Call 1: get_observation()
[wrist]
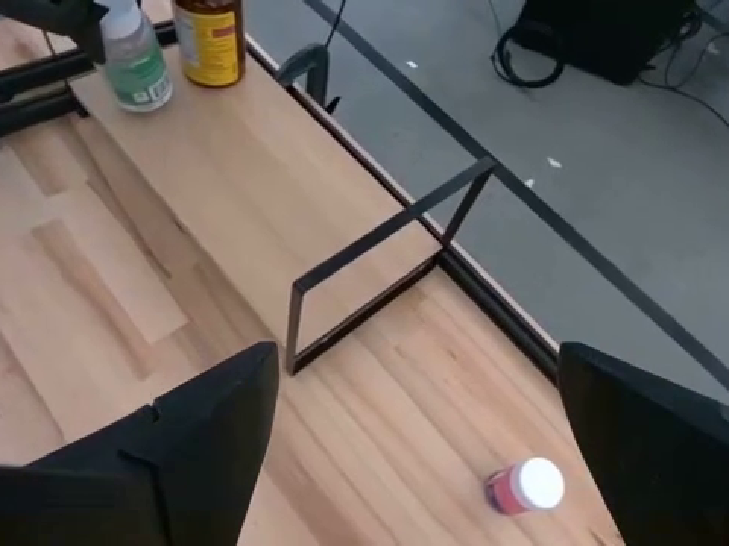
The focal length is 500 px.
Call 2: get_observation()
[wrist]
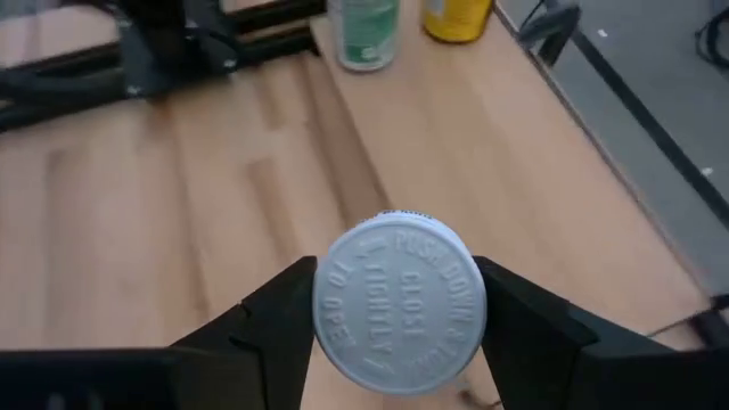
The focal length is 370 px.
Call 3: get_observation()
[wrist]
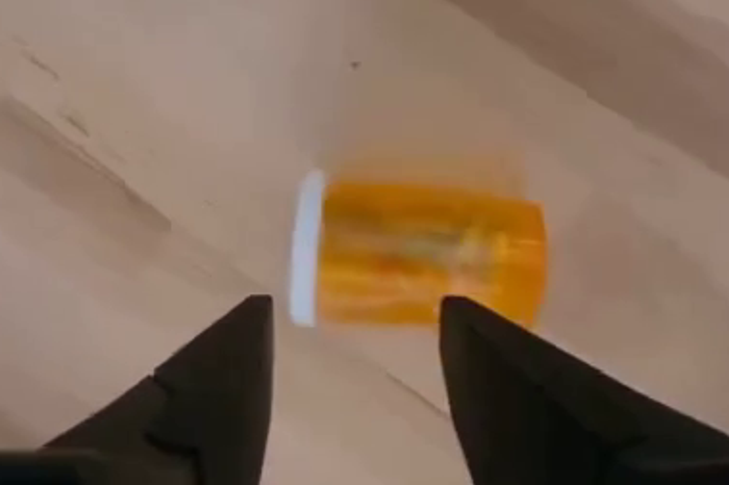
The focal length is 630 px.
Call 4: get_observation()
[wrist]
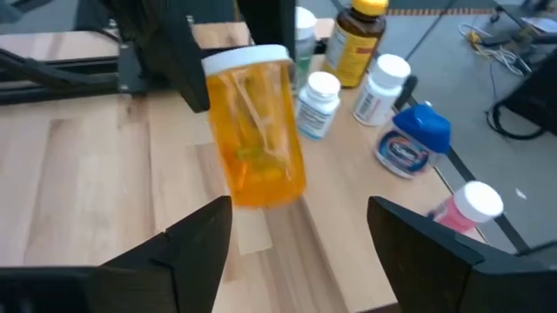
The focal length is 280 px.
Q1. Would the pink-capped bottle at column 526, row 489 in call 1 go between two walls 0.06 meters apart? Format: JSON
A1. {"value": true}

